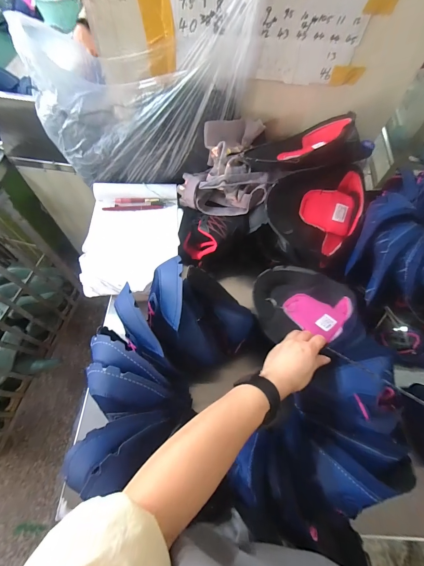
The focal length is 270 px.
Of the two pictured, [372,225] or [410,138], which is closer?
[372,225]

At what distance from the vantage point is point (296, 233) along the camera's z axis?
22.93 inches

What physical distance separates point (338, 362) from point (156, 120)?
1.871 ft

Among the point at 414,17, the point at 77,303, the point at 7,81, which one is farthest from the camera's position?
the point at 77,303

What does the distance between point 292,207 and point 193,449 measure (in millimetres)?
481

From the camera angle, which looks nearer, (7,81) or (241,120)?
(241,120)

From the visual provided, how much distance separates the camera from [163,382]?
400mm

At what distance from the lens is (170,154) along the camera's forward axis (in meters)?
0.60

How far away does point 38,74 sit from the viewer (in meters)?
0.46

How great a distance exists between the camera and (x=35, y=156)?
3.034 ft

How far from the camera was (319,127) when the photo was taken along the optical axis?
0.60 meters

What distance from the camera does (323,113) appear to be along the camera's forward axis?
60.8 cm

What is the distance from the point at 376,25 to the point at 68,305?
1304 mm

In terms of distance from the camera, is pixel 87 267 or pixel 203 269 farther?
pixel 203 269

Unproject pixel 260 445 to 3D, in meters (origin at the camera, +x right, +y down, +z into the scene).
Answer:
(0.075, 0.252, 0.413)

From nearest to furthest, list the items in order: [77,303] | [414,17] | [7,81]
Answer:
[414,17]
[7,81]
[77,303]

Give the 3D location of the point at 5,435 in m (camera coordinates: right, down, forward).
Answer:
(-0.776, 0.571, 1.000)

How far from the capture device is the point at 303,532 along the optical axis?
33.1cm

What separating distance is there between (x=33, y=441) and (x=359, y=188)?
156.7 cm

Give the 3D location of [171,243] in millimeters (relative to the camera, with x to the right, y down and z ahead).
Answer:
(-92, -90, 599)

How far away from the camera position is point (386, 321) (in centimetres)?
61.8

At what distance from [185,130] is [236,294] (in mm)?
390

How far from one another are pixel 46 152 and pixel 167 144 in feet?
1.98
